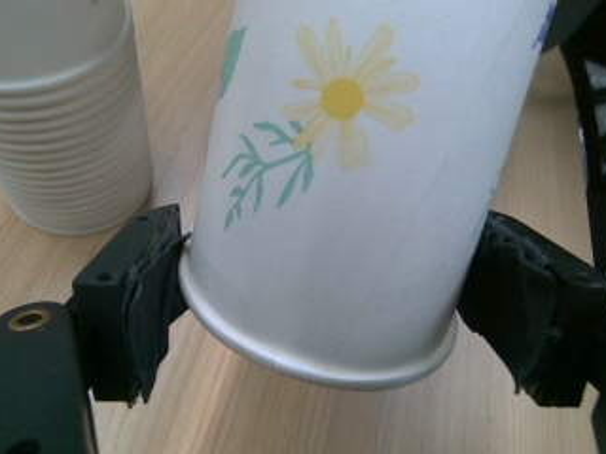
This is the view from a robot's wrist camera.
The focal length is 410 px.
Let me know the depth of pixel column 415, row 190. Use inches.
2.5 in.
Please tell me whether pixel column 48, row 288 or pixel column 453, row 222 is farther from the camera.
Pixel column 48, row 288.
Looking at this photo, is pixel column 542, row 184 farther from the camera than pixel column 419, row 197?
Yes.
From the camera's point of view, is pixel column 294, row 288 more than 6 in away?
No.
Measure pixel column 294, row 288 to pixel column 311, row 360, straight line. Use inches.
0.5 in.
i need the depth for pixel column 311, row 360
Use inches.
2.9 in.
